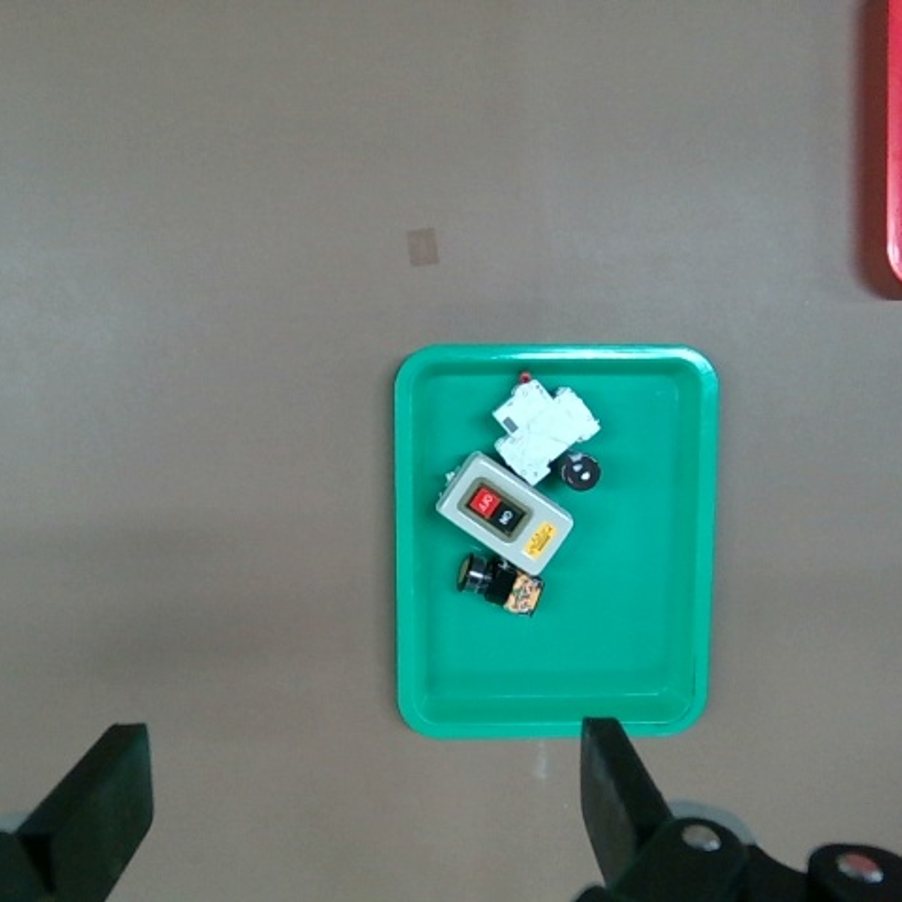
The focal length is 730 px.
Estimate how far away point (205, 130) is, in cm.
58.9
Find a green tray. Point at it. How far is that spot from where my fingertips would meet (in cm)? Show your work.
Where the fingertips would meet: pixel (369, 734), depth ≈ 16.4 cm
Green tray: pixel (617, 639), depth ≈ 63.1 cm
Ahead = object depth - fingertip depth = 63.1 - 16.4 = 46.7 cm
Right of the fingertips ≈ 18.5 cm
Down from the fingertips ≈ 9.5 cm
Distance = √(ahead² + right² + down²) = √(46.7² + 18.5² + 9.5²) = 51.1 cm
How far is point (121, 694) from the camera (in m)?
0.64
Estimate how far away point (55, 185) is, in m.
0.59
